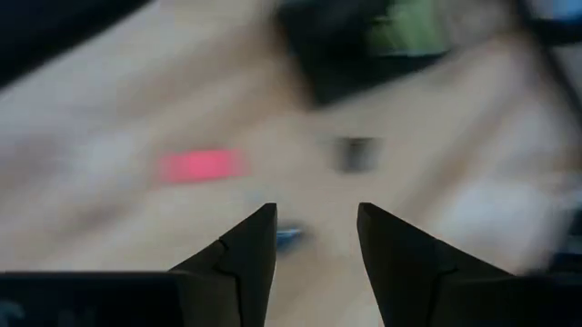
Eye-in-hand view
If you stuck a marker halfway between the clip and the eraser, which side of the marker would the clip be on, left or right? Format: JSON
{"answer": "right"}
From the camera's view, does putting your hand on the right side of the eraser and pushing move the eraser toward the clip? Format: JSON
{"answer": "no"}
